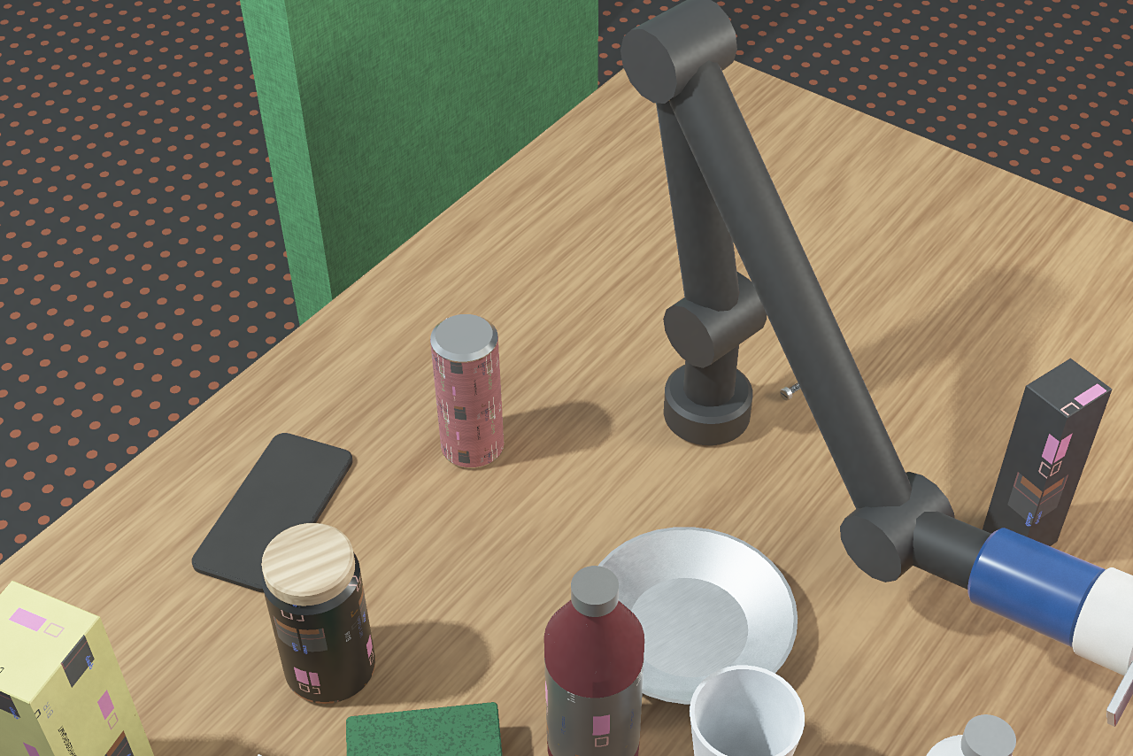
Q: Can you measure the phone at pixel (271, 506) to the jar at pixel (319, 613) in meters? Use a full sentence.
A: Measured point to point, the phone at pixel (271, 506) and the jar at pixel (319, 613) are 0.22 m apart.
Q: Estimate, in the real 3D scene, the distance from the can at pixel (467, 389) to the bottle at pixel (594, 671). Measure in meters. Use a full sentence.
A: In the real scene, the can at pixel (467, 389) and the bottle at pixel (594, 671) are separated by 0.31 m, point to point.
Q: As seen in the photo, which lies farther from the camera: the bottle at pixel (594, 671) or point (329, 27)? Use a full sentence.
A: From the camera's viewpoint, the farther of the bottle at pixel (594, 671) and point (329, 27) is point (329, 27).
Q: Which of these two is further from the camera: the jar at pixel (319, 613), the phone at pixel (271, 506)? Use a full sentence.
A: Comparing how far the jar at pixel (319, 613) and the phone at pixel (271, 506) are from the camera, the farther is the phone.
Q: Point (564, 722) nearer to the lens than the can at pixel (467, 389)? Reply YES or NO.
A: YES.
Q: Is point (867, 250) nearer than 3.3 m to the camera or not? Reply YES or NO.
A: YES.
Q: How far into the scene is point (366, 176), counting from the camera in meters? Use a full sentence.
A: In camera coordinates, point (366, 176) has a depth of 2.33 m.
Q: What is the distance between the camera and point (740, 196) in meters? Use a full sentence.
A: Point (740, 196) is at a depth of 1.08 m.
